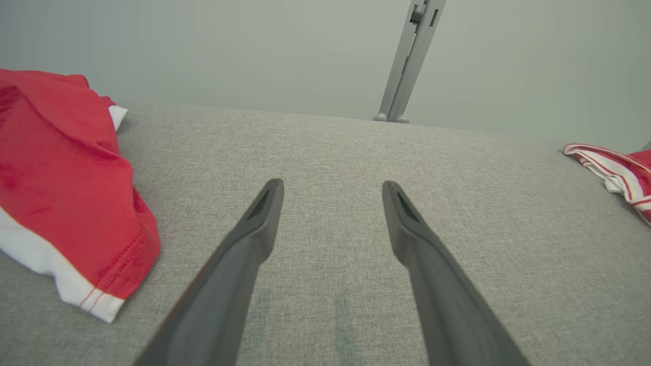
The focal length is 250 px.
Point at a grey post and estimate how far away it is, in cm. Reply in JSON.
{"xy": [410, 61], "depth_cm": 58.9}
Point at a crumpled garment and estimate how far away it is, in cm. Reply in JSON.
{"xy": [66, 193], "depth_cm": 14.9}
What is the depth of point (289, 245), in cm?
17.2
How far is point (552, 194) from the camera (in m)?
0.266
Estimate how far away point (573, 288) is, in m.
0.176
